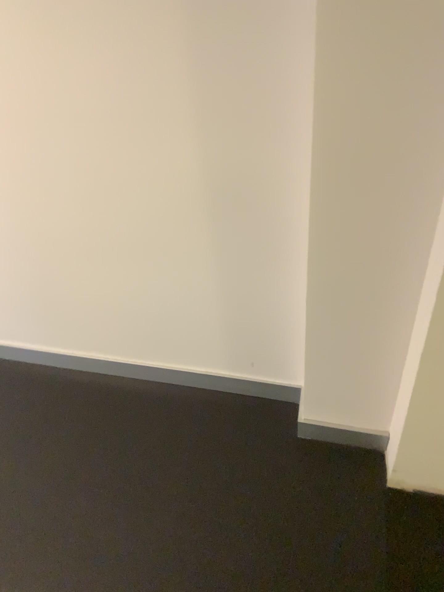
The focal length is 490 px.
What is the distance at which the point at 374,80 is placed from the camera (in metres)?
0.83

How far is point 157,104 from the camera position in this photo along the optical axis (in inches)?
42.8

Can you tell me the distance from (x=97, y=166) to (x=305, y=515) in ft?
3.54

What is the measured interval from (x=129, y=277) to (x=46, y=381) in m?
0.61

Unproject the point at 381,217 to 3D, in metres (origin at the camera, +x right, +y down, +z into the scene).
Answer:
(0.32, -0.16, 1.00)

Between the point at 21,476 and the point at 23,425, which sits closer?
the point at 21,476

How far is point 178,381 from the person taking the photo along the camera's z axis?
5.62ft

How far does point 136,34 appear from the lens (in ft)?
3.30

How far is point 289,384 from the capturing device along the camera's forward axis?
1.59 metres

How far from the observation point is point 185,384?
1.71 metres

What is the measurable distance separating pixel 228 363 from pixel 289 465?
1.19 ft

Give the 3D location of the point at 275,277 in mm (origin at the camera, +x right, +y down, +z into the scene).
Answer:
(141, -45, 1324)

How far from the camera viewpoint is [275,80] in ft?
3.24

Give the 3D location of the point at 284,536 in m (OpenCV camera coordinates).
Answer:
(0.16, 0.64, 1.30)

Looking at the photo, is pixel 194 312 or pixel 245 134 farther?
pixel 194 312

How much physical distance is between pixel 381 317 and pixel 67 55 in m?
0.92

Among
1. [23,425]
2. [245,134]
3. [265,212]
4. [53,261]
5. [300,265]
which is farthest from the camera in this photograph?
[23,425]

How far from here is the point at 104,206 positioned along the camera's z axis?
1316mm

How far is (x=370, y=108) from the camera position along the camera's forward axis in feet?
2.83

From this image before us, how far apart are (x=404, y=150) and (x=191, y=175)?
50cm

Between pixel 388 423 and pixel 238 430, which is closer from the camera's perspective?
pixel 388 423

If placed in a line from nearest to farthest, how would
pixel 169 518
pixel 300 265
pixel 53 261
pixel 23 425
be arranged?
1. pixel 300 265
2. pixel 169 518
3. pixel 53 261
4. pixel 23 425

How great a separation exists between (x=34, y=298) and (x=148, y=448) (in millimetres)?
624
